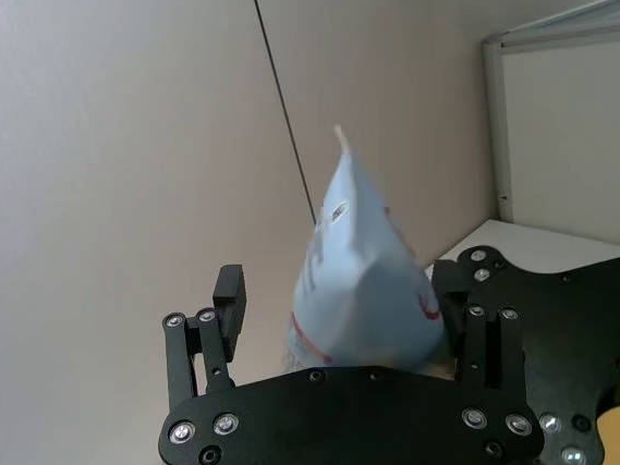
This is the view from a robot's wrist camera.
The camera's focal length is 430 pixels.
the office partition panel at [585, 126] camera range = 66.2 centimetres.
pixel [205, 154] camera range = 45.9 centimetres.
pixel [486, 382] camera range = 12.7 centimetres.
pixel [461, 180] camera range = 78.2 centimetres.
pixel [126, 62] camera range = 39.1 centimetres.
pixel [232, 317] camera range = 15.6 centimetres.
